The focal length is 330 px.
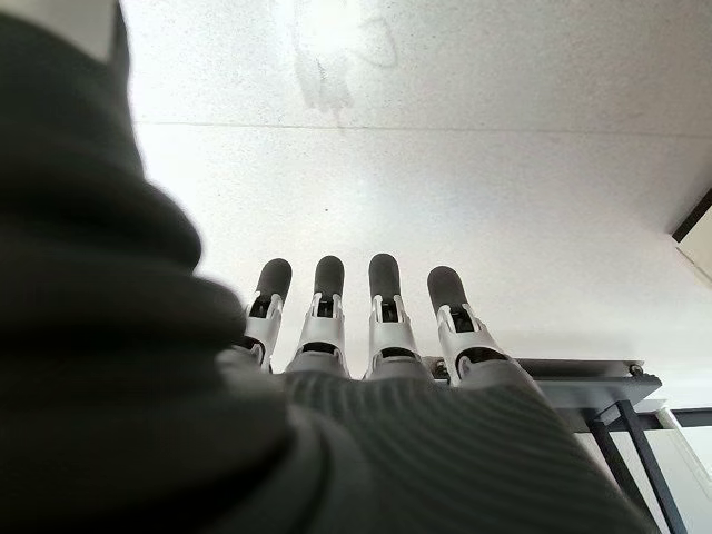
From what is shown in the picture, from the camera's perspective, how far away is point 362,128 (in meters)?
0.58

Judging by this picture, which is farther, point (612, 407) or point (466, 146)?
point (612, 407)

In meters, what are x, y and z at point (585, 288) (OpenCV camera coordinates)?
(0.661, 0.045, 0.855)

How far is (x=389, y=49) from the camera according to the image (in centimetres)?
50.1

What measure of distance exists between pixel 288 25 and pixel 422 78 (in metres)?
0.22

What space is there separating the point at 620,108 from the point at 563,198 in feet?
0.58

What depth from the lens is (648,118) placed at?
563mm

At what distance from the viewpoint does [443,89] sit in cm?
53.9

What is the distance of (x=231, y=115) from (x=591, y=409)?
135.8 cm

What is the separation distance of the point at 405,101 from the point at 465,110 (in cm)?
10.4

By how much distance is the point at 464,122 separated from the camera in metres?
0.57

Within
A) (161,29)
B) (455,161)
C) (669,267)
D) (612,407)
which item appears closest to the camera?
(161,29)

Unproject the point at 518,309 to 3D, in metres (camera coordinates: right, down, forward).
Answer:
(0.522, 0.106, 0.913)

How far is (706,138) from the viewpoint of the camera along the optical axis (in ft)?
1.91

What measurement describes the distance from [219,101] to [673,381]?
171.5cm

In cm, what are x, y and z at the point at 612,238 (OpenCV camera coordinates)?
(63.6, -7.3, 74.3)

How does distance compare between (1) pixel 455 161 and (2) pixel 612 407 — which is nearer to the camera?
(1) pixel 455 161

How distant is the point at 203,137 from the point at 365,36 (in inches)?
12.57

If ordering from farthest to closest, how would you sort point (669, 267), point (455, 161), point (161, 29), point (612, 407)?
point (612, 407) > point (669, 267) > point (455, 161) > point (161, 29)

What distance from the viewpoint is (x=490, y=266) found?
31.60 inches

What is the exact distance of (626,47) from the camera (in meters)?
0.49

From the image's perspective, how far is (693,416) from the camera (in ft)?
4.12

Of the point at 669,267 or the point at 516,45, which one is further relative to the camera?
the point at 669,267
